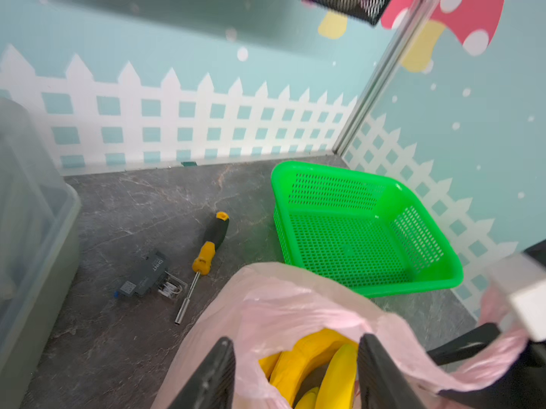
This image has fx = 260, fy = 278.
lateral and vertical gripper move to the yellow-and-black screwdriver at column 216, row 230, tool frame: left 12.8 cm, down 11.4 cm
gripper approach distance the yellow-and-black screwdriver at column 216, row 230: 30.6 cm
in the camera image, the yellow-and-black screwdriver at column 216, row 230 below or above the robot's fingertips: above
